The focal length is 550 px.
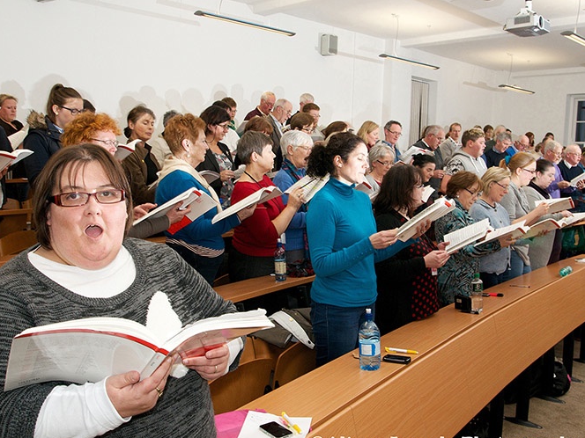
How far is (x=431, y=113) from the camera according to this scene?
1292cm

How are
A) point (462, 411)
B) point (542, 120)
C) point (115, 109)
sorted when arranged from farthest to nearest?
point (542, 120)
point (115, 109)
point (462, 411)

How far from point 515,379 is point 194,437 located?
2.81 m

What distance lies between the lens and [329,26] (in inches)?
407

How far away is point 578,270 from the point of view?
409 centimetres

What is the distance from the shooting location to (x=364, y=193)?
272cm

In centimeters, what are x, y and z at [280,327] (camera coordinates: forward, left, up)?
(270, 6, -54)

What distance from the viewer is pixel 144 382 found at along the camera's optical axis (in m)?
1.01

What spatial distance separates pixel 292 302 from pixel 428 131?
4.87 meters

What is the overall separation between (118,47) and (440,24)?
6.04 metres

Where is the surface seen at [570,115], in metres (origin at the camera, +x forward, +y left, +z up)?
(14.43, -7.34, 2.73)

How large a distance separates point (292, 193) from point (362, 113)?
28.3ft

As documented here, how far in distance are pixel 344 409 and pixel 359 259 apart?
768mm

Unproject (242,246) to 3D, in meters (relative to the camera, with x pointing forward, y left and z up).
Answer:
(3.50, 0.32, -0.18)

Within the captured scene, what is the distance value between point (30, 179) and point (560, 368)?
3733 millimetres

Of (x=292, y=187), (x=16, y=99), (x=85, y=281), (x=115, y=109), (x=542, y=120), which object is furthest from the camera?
(x=542, y=120)

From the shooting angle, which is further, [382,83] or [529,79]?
[529,79]

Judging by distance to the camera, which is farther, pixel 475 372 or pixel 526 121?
pixel 526 121

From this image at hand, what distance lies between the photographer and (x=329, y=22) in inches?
398

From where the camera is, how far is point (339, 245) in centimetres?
250

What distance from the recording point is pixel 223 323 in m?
1.06

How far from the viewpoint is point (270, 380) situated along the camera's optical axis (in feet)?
8.49

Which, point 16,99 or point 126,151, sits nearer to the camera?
point 126,151
